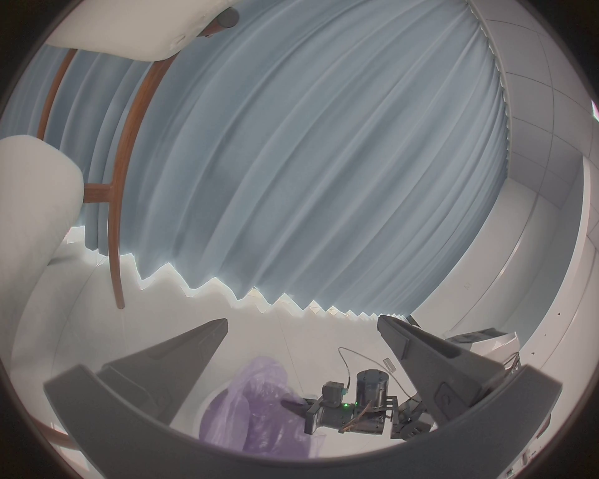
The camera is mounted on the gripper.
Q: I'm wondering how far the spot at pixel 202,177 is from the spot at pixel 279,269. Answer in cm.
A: 48.2 cm
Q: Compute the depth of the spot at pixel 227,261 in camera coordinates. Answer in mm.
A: 644 mm
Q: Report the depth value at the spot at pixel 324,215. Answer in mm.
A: 630 mm
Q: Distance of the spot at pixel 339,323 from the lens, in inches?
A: 40.5 in
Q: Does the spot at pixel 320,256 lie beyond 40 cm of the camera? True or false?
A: True
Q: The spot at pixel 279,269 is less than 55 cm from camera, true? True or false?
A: False
